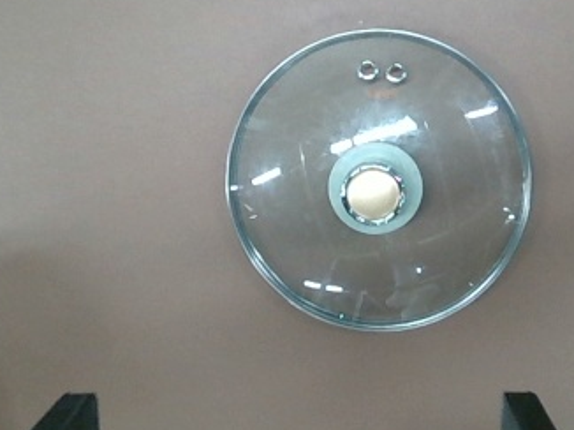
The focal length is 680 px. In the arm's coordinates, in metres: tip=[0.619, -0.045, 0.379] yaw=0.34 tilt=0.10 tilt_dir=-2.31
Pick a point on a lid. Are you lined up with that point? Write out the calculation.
Lid: at (381, 164)
Going straight down, the gripper lands at: (371, 172)
Gap right in the image ~ 0.006 m
Gap up in the image ~ 0.004 m
Image right, in the arm's axes = (cos(yaw), sin(yaw)) = (cos(0.34), sin(0.34)) = (0.943, 0.333)
Image up, in the arm's axes = (-sin(yaw), cos(yaw)) = (-0.333, 0.943)
Move = gap right * image right + gap up * image up = 0.006 * (0.943, 0.333) + 0.004 * (-0.333, 0.943) = (0.004, 0.006) m
New position = tip + move = (0.619, -0.045) + (0.004, 0.006) = (0.623, -0.039) m
Distance to move = sqrt(0.004**2 + 0.006**2) = 0.007 m
Lined up (within 0.02 m)? 0.007 < 0.02, so yes
